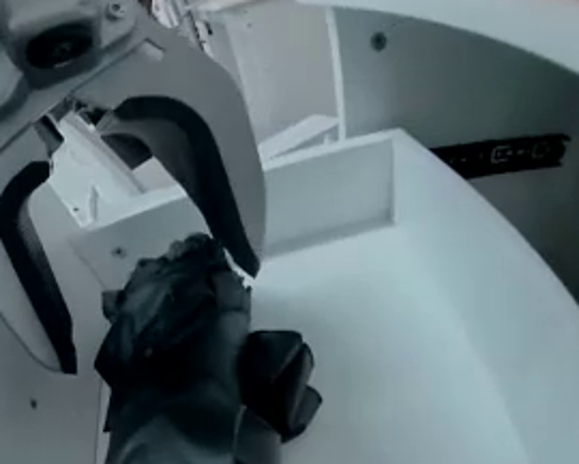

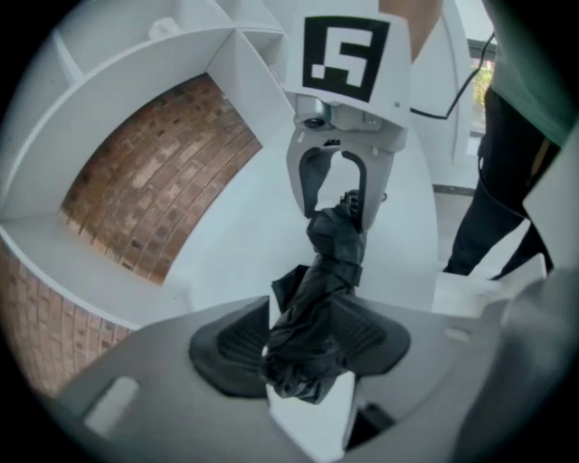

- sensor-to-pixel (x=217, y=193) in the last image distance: 0.535 m
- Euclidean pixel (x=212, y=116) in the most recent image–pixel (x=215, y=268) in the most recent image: 0.621 m
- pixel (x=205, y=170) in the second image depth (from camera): 0.478 m
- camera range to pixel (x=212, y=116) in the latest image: 0.439 m
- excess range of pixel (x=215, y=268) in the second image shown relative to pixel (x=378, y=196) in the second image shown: 0.241 m
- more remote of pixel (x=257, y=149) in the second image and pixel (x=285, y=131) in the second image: pixel (x=257, y=149) in the second image
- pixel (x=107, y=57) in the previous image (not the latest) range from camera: 0.126 m
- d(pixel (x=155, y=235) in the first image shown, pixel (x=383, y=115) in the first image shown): 0.215 m
